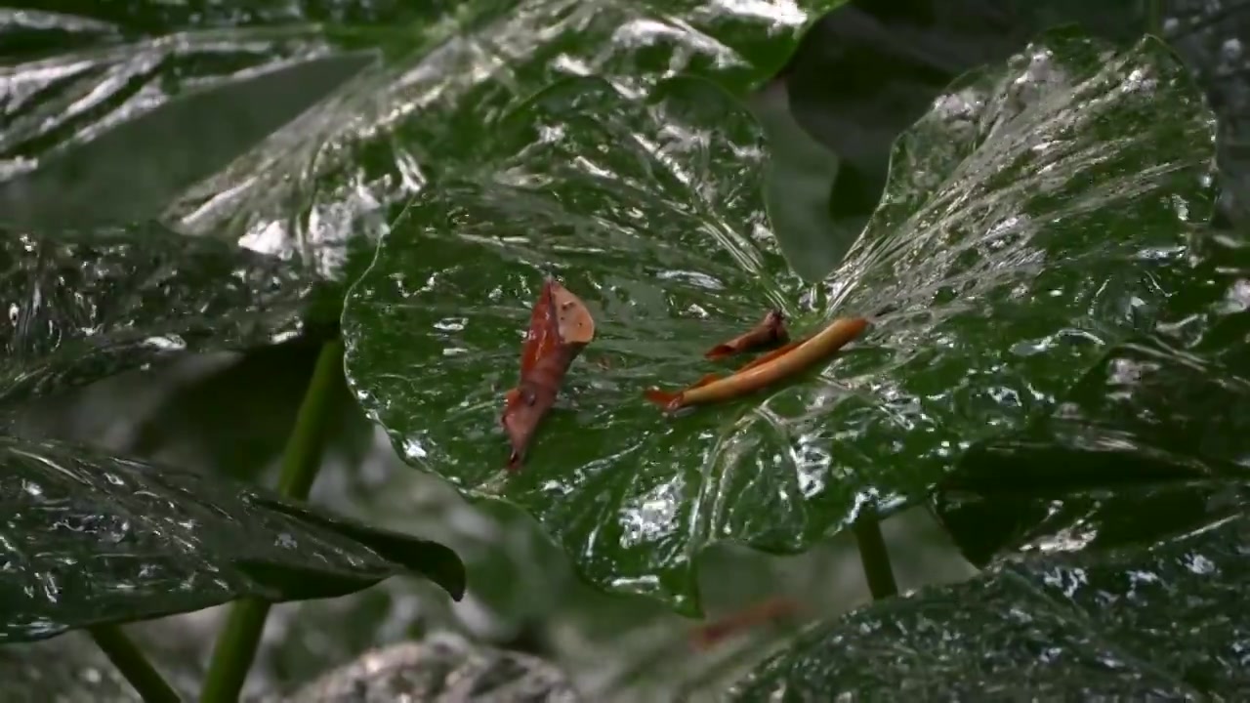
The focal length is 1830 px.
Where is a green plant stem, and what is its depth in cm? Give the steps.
Pixel: (290, 487)
Edge pixels: (218, 702), (338, 339)
Span in the image = sqrt((338 - 218)^2 + (702 - 339)^2) = 382 px
Actual span: about 18.4 cm
Distance from the camera = focal length * actual span / span in the image = 1830 * 18.4 / 382 = 88.1 cm
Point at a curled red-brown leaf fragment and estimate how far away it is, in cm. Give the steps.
Pixel: (764, 368)
Edge pixels: (661, 408), (866, 328)
Span in the image = sqrt((866 - 661)^2 + (408 - 328)^2) = 220 px
Actual span: about 7.4 cm
Distance from the camera = focal length * actual span / span in the image = 1830 * 7.4 / 220 = 61.6 cm
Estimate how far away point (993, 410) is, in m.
0.56
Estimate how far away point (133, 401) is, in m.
1.20
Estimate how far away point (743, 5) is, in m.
0.81
